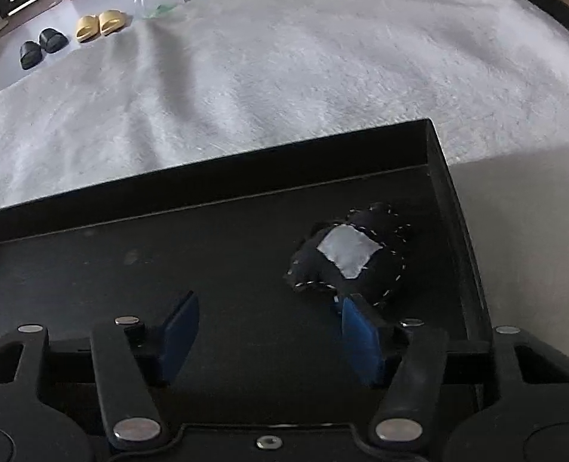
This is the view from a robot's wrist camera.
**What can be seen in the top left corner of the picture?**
There are two pairs of shoes or slippers, one dark and one tan.

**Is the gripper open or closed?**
Open

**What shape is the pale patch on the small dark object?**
Roughly a four-sided shape

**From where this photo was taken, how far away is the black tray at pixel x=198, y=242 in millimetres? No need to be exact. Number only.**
250

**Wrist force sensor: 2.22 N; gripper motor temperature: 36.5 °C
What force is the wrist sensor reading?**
2.22 N

